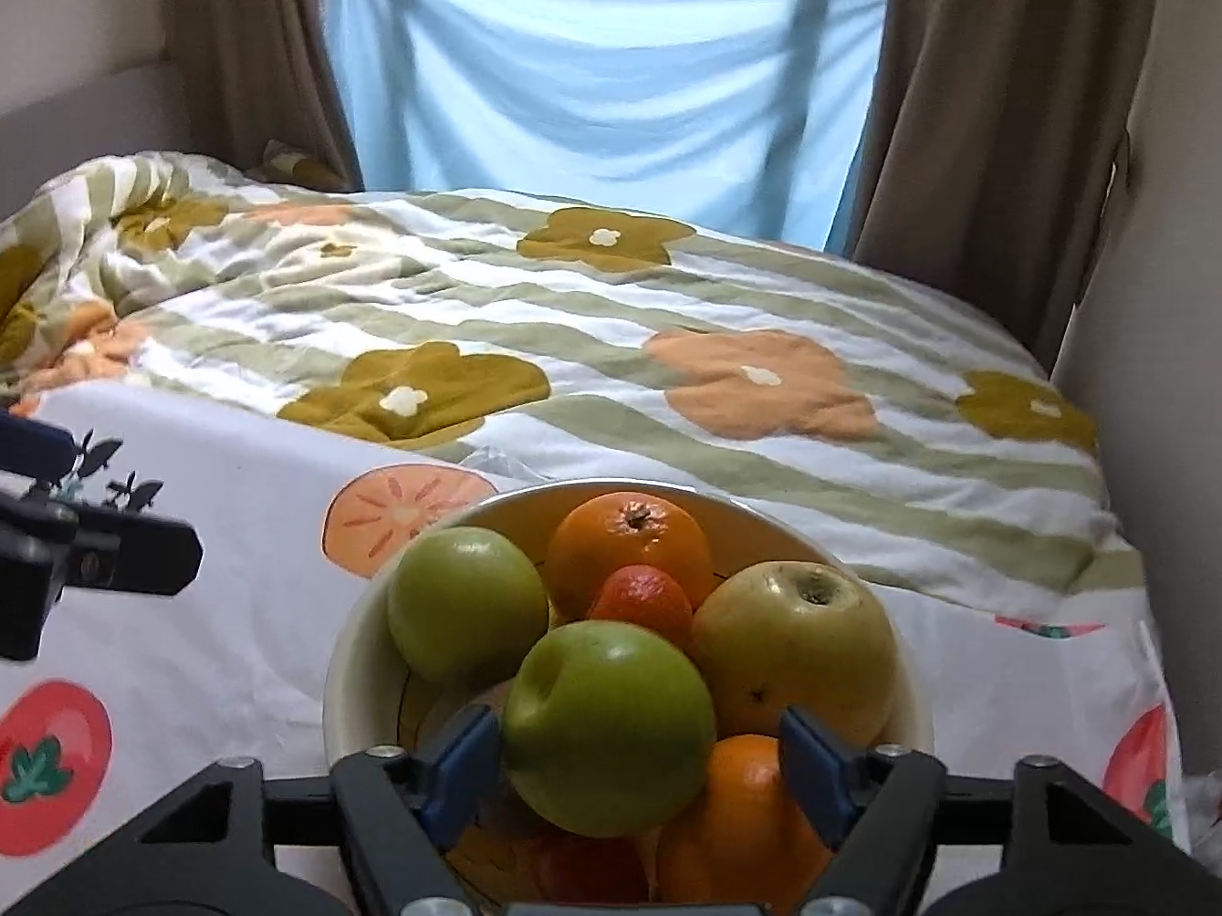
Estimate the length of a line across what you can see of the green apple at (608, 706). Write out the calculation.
Actual size ≈ 4.6 cm
Edges: (608, 621), (608, 837)
Size in the image = 837 - 621 = 216 px
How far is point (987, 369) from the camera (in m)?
0.91
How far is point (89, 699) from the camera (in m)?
0.21
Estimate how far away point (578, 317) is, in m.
0.85
